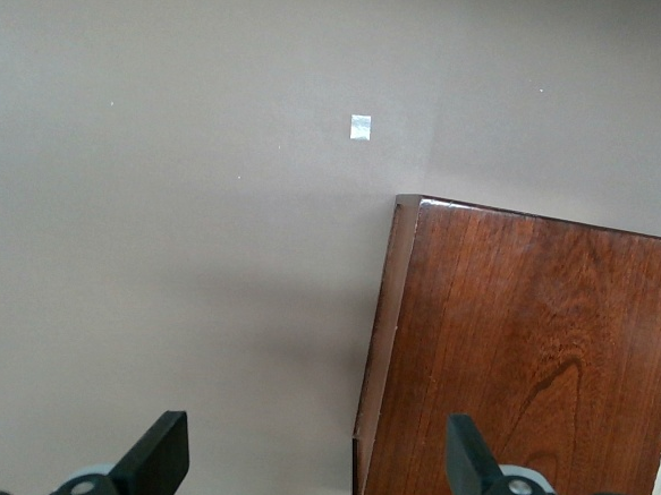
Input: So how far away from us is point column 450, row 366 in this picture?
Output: It's roughly 0.370 m from the lens.
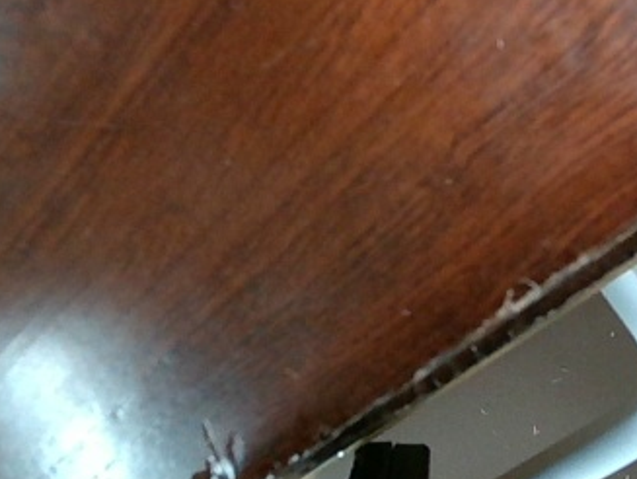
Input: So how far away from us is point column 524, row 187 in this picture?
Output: It's roughly 0.082 m from the lens.
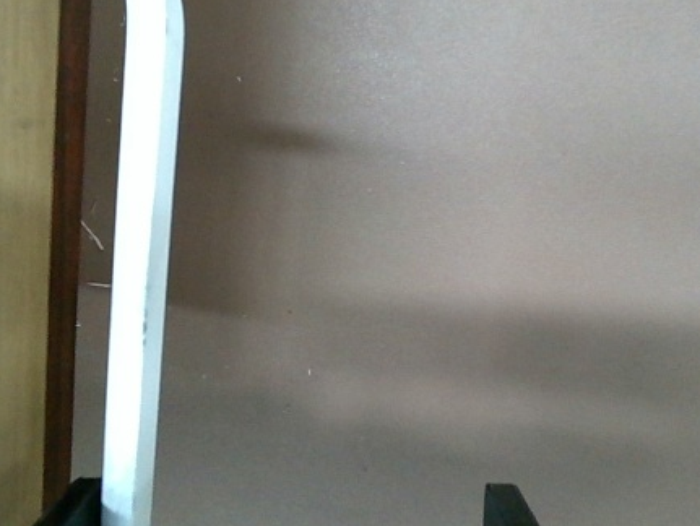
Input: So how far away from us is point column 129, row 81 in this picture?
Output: It's roughly 0.117 m from the lens.
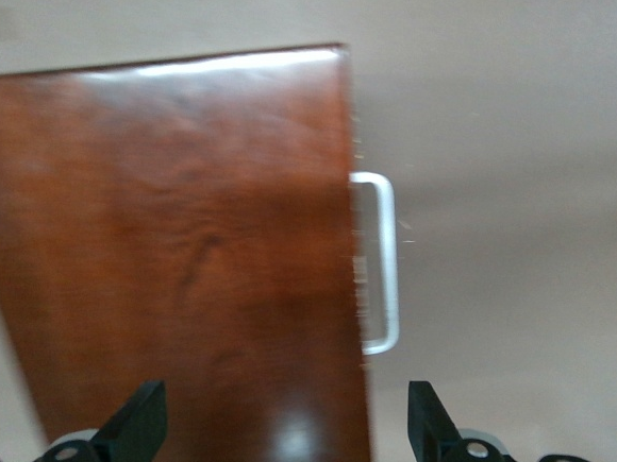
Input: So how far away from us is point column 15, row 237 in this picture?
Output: It's roughly 0.272 m from the lens.
